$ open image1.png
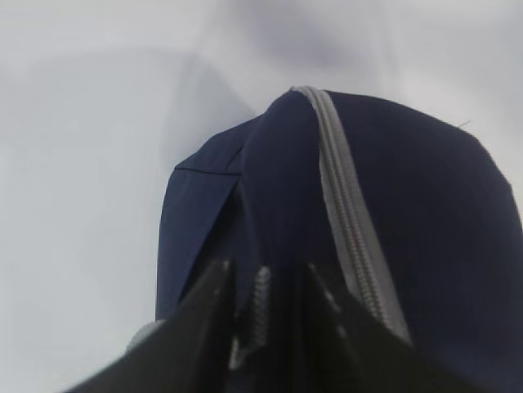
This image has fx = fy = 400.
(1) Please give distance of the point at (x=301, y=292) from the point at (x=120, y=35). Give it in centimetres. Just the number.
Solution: 29.8
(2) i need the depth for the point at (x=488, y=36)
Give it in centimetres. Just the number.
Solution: 36.4
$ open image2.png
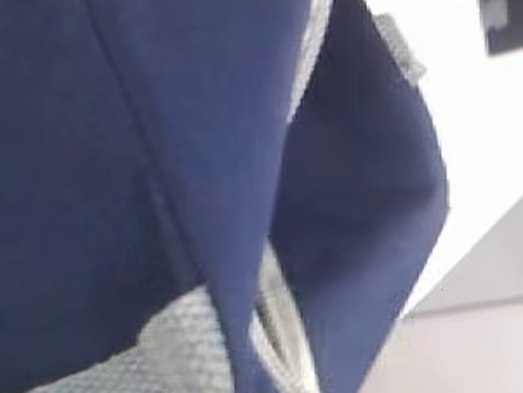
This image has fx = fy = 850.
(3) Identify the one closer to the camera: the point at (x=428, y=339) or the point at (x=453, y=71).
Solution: point at (x=453, y=71)
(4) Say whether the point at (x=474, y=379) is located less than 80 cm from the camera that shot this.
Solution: No
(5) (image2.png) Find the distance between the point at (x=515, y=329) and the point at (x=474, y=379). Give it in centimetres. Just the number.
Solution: 14.1
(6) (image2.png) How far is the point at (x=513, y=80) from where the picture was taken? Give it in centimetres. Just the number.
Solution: 78.9
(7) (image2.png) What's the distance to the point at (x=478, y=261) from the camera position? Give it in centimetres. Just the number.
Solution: 115.5
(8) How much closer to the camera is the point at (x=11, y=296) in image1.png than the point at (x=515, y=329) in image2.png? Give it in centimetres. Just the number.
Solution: 86.5
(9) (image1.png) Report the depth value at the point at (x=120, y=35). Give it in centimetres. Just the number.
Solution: 33.5
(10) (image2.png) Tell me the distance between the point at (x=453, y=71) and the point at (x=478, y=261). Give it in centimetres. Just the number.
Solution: 50.1
